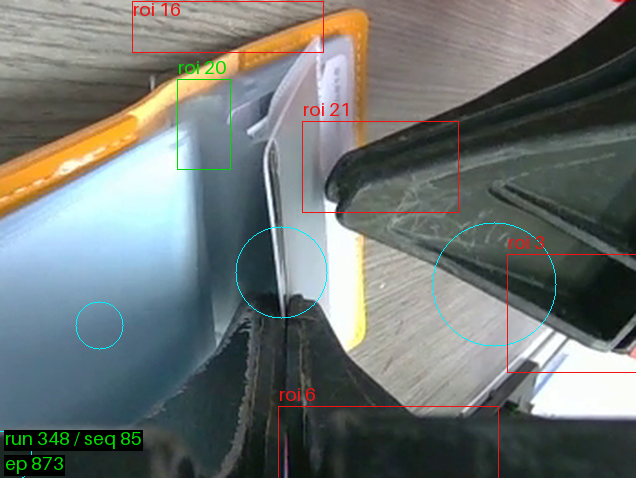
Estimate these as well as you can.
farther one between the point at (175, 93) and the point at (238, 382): the point at (175, 93)
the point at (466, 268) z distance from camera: 177 mm
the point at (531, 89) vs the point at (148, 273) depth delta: 48 mm
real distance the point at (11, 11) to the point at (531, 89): 120 mm
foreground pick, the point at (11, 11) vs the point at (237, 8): the point at (11, 11)
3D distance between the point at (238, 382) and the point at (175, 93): 63 mm
